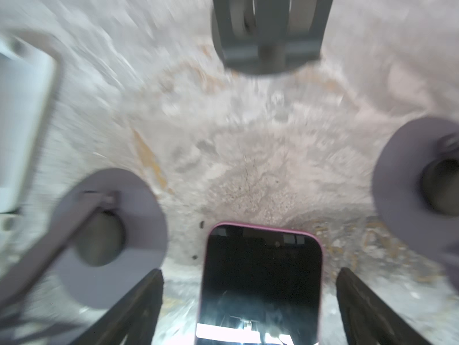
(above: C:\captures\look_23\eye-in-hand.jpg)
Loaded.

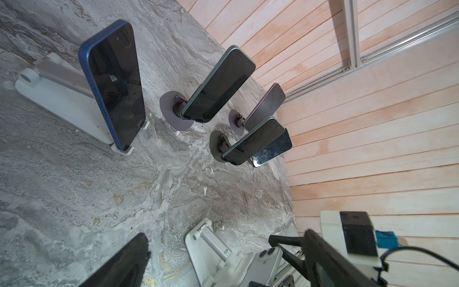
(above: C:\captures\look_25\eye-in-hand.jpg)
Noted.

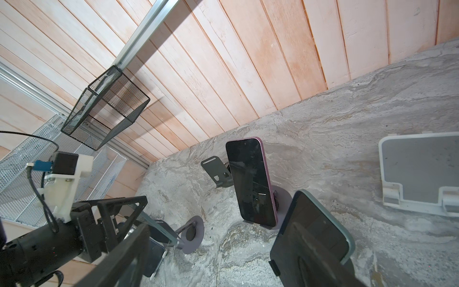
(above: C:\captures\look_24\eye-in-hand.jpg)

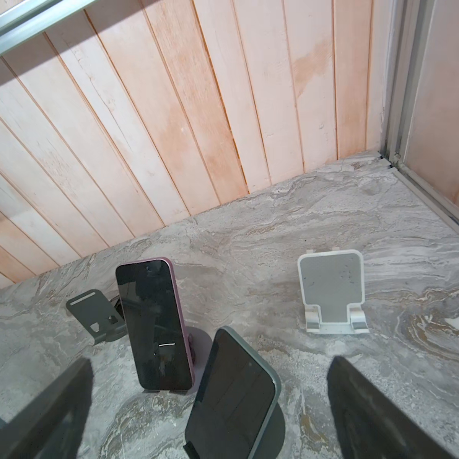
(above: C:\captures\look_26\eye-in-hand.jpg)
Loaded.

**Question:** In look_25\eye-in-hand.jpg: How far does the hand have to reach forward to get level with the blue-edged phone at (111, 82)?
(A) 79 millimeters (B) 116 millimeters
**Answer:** B

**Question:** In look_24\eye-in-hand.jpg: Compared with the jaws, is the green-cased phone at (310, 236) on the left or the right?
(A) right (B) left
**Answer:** A

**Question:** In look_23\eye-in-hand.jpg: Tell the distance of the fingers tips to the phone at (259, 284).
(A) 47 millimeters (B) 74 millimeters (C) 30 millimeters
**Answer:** C

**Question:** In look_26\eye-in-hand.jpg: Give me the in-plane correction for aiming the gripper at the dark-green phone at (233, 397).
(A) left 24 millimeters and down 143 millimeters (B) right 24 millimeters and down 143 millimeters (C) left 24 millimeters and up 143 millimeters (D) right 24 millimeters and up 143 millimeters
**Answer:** B

